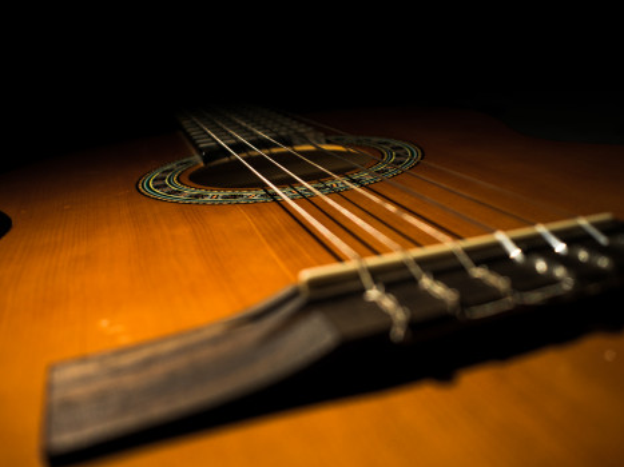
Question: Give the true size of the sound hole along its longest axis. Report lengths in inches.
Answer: 3.3

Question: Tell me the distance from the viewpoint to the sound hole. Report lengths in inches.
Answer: 9.2

